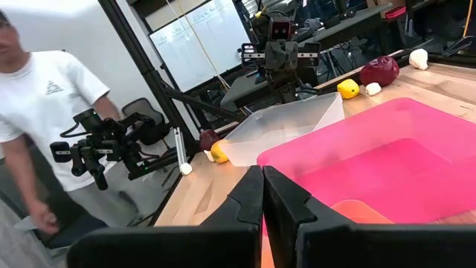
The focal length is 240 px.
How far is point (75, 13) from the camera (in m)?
2.25
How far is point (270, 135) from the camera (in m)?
0.68
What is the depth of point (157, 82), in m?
0.75
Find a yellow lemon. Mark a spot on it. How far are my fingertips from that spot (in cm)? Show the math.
Where the fingertips would meet: pixel (266, 176), depth ≈ 10.9 cm
Yellow lemon: pixel (347, 88), depth ≈ 62.2 cm
Ahead = object depth - fingertip depth = 62.2 - 10.9 = 51.3 cm
Right of the fingertips ≈ 26.0 cm
Down from the fingertips ≈ -13.9 cm
Total distance = √(ahead² + right² + down²) = √(51.3² + 26.0² + (-13.9)²) = 59.2 cm
